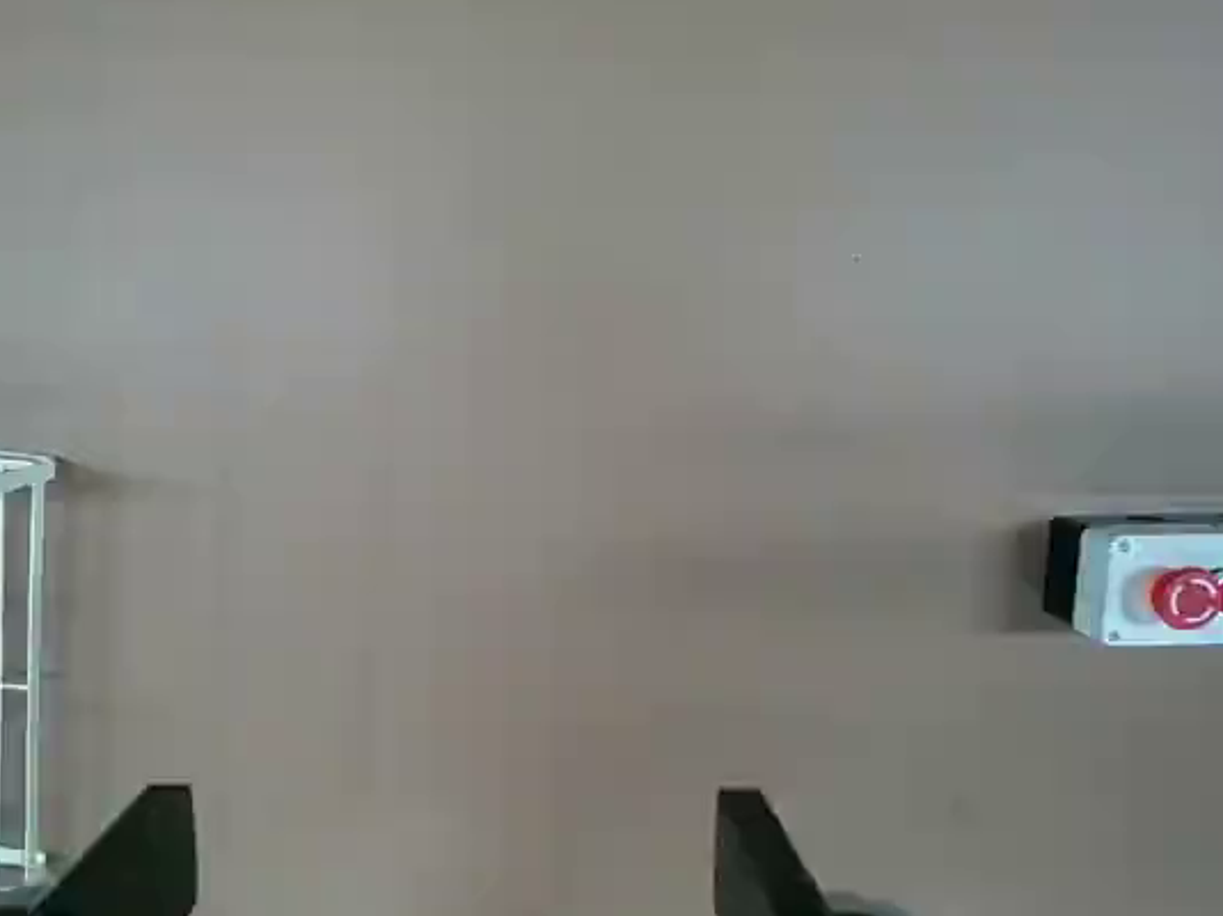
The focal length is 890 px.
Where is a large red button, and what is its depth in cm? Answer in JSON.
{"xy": [1182, 594], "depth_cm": 53.2}
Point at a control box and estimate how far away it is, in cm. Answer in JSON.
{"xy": [1127, 580], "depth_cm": 54.9}
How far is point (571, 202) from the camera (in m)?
0.569
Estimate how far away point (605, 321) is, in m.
0.583
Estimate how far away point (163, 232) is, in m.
0.572
